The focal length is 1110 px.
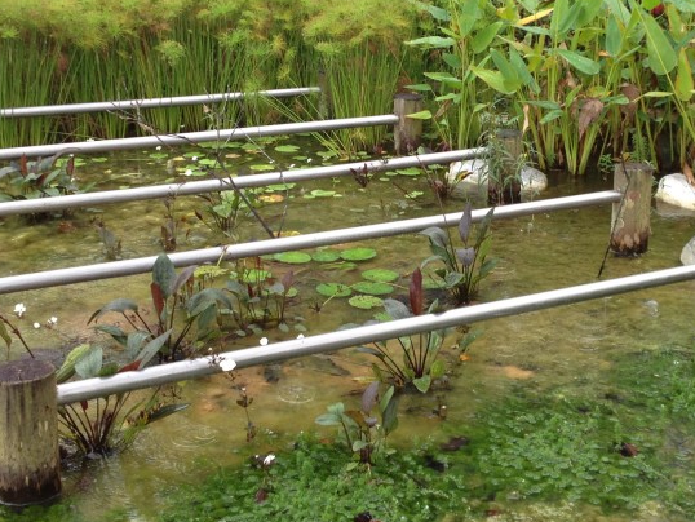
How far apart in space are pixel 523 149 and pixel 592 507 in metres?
2.74

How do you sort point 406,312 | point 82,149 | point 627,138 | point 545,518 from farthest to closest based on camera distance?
point 627,138 → point 82,149 → point 406,312 → point 545,518

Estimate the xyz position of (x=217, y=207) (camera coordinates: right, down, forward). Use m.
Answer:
(-0.50, -0.21, 4.34)

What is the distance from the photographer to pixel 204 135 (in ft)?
13.9

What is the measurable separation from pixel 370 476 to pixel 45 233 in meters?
2.16

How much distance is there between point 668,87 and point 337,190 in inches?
57.1

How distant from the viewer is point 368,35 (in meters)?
4.99

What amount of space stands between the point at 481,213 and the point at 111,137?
2.40m

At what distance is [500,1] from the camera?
521cm

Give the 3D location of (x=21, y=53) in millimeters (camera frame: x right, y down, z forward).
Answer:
(-1491, -952, 5156)

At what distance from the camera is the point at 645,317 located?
11.2 ft

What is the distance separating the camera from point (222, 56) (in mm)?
5566

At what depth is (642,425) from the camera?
2758 mm

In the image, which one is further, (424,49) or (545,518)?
(424,49)

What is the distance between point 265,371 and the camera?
310 cm

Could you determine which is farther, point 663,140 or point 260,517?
point 663,140

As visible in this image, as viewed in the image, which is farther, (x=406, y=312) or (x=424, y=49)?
(x=424, y=49)

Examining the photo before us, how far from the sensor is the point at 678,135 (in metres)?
4.70

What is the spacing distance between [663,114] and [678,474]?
7.80 ft

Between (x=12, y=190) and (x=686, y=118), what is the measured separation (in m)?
2.78

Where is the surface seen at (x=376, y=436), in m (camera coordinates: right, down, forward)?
(0.07, 0.40, 2.59)

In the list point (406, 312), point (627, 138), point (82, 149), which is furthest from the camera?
point (627, 138)

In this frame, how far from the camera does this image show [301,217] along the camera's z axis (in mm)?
4399
